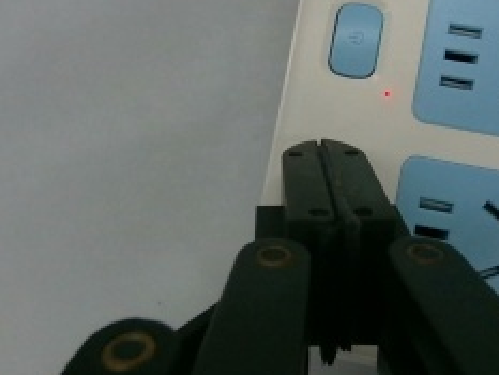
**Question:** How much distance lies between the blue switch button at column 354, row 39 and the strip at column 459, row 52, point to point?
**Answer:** around 25mm

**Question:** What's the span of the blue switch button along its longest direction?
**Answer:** around 17mm

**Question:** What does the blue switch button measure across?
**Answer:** around 11mm

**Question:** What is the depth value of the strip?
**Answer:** around 111mm

